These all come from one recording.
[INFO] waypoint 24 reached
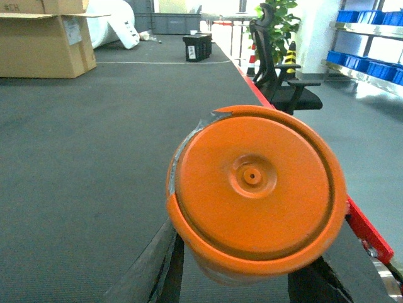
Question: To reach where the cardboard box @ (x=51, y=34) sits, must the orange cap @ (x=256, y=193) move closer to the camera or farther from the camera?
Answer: farther

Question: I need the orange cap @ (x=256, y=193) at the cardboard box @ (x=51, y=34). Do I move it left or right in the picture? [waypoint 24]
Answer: left

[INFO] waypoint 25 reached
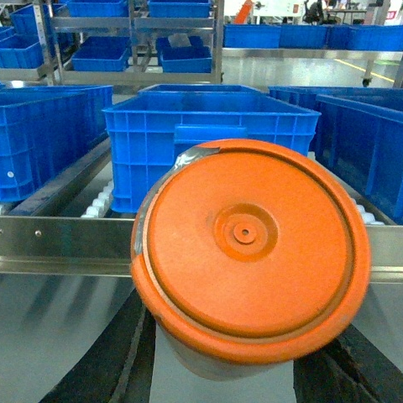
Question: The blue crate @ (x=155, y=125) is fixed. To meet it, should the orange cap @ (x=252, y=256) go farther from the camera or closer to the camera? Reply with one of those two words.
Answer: farther

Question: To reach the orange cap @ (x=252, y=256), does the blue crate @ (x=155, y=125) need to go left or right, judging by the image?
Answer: right

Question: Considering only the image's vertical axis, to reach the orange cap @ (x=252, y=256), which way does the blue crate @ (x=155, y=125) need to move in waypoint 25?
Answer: down

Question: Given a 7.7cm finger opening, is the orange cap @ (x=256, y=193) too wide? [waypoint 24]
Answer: no

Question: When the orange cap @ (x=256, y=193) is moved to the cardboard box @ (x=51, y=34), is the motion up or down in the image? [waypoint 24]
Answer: up

